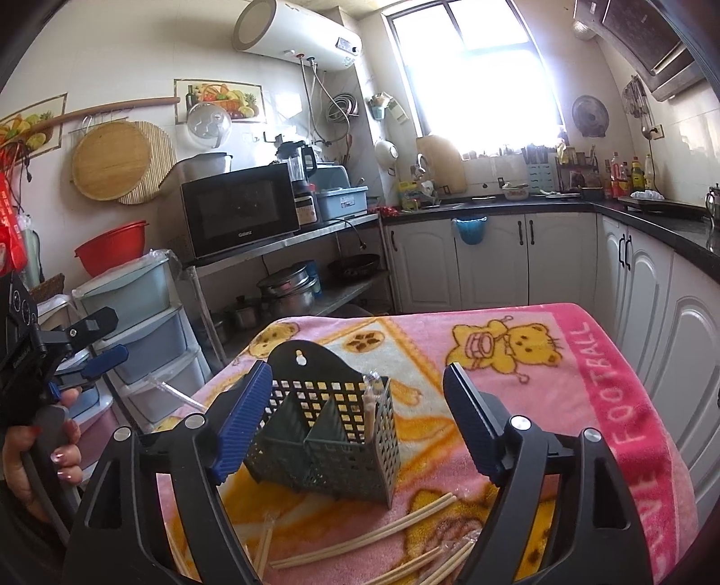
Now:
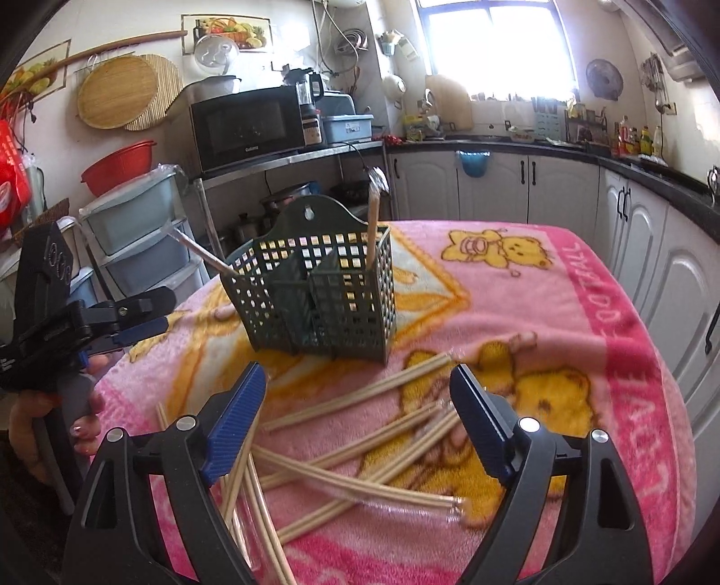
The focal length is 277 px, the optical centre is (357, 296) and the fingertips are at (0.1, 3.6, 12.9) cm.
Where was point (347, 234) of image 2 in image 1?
[343, 383]
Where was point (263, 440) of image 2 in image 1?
[273, 577]
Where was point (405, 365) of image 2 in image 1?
[409, 507]
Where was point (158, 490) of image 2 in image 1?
out of view
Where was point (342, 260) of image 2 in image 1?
[341, 410]
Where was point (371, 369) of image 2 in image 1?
[375, 512]
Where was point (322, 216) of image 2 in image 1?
[315, 362]
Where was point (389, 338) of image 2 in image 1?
[393, 477]
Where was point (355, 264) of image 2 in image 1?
[354, 419]
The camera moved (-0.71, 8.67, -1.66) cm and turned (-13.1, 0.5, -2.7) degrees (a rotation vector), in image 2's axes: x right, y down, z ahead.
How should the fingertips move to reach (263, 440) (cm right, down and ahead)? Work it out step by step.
Match in image 1: (273, 577)
Lens distortion: too large to triangulate
Depth ≈ 21.3 cm
Right of the camera ≈ -8.4 cm
Down from the camera ≈ 12.9 cm
Offset = (right, down, depth) − fingertips = (-8.4, 12.9, 21.3) − (0.1, 3.6, 12.9) = (-8.5, 9.3, 8.4) cm
Between the fingers? no
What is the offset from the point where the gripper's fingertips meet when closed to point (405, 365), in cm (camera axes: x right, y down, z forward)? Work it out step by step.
Match in image 1: (409, 507)
Lens distortion: too large to triangulate
Depth ≈ 26.8 cm
Right of the camera ≈ 4.8 cm
Down from the camera ≈ 6.9 cm
Offset = (right, down, depth) − fingertips = (4.8, 6.9, 26.8) − (0.1, 3.6, 12.9) = (4.7, 3.3, 13.9) cm
Between the fingers? no
